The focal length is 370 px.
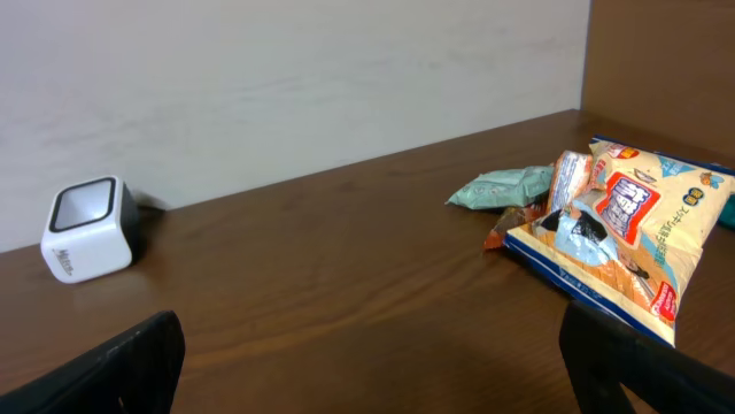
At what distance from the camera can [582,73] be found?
25.21 inches

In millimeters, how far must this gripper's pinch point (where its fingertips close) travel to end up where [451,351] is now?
214

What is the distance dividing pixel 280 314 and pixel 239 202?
0.868 ft

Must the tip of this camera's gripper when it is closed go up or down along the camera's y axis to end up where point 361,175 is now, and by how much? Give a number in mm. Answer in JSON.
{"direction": "up", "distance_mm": 81}

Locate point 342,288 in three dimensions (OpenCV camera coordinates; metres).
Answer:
(-0.021, 0.081, 0.366)

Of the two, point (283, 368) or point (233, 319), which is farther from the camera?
point (233, 319)

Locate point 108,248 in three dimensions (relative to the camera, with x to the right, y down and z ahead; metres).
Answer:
(-0.308, 0.052, 0.445)

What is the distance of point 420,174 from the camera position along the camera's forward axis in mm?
546

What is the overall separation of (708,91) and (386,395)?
54.1 cm

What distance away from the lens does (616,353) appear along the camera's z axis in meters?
0.07

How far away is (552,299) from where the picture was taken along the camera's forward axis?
1.009 ft

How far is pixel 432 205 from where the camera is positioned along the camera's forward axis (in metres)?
0.47

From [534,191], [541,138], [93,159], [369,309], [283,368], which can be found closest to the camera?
[283,368]

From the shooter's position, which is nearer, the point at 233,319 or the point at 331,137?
the point at 233,319

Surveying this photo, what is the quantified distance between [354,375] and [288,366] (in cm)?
5.5

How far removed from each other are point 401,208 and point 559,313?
8.81 inches

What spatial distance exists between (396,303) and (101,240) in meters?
0.36

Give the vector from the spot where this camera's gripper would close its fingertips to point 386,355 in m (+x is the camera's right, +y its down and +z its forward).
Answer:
(0.017, 0.082, 0.195)

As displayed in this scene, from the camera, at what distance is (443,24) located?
0.55 metres

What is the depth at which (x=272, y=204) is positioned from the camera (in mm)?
542

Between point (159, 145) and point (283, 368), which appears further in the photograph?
point (159, 145)

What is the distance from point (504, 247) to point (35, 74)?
1.969 ft

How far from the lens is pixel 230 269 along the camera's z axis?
0.42m

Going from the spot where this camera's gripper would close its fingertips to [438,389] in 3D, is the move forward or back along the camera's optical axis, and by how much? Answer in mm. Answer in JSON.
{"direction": "forward", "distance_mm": 164}

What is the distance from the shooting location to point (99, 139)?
51.1cm

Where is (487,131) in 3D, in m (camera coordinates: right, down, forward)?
(0.213, -0.127, 0.642)

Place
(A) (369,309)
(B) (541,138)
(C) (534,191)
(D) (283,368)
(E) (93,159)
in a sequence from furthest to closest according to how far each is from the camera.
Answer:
1. (B) (541,138)
2. (E) (93,159)
3. (C) (534,191)
4. (A) (369,309)
5. (D) (283,368)
